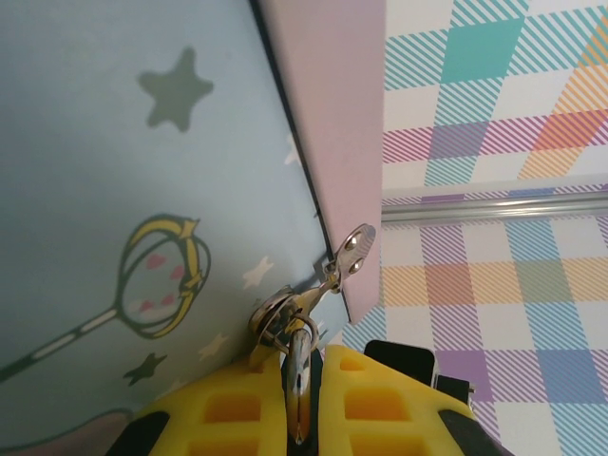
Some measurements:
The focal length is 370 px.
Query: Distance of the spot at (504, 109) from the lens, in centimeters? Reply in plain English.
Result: From where the picture was taken, the spot at (504, 109) is about 58 centimeters away.
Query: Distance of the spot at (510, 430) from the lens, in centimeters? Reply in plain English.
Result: From where the picture was taken, the spot at (510, 430) is about 62 centimeters away.
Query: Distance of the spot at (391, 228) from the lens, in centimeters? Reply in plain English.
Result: From where the picture was taken, the spot at (391, 228) is about 84 centimeters away.
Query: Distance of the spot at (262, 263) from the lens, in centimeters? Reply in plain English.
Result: From where the picture was taken, the spot at (262, 263) is about 8 centimeters away.
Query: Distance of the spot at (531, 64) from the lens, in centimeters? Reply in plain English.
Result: From where the picture was taken, the spot at (531, 64) is about 50 centimeters away.
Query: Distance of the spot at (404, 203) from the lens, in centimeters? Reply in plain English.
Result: From where the picture was taken, the spot at (404, 203) is about 82 centimeters away.
